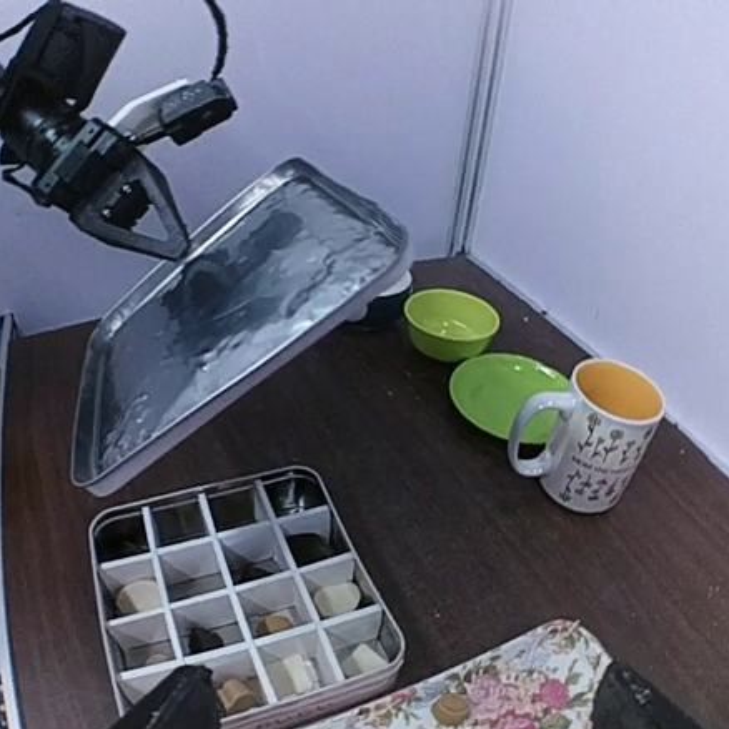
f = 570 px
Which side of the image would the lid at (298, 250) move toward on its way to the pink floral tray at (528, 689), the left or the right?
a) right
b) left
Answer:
a
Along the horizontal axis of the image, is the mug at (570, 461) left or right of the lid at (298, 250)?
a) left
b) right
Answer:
b
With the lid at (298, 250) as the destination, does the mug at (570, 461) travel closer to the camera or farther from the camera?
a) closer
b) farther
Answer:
a
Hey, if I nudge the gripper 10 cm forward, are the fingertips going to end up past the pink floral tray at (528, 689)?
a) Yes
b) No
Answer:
b
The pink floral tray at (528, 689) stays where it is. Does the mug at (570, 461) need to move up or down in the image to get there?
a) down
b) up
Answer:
a
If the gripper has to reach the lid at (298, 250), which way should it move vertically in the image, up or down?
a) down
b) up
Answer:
b
